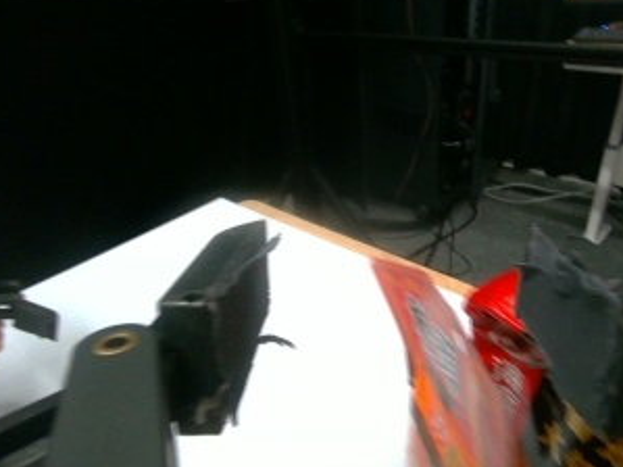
- What depth would a depth sensor at the camera report for the point at (x=98, y=230)? (in centimetres) A rough figure will do. Return JSON.
- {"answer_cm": 140}
- Between the point at (x=394, y=42) and the point at (x=388, y=113), what's the distance? (in centimetres) A rough figure will do. Return JSON.
- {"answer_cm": 36}
- What's the distance between the point at (x=215, y=424) and the point at (x=71, y=272)? (in centimetres) A rough figure will do. Return JSON.
- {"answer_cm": 66}
- How far does the point at (x=215, y=424) lie from the point of view of this shot? (in centimetres) A rough figure will do. Return JSON.
- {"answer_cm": 8}
- Looking at this photo, what's the depth of the point at (x=71, y=272)? (in centimetres) A rough figure will do. Return JSON.
- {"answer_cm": 66}
- If you measured from the camera, would the point at (x=394, y=42) or the point at (x=388, y=113) be closer? Return JSON.
- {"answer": "point at (x=394, y=42)"}
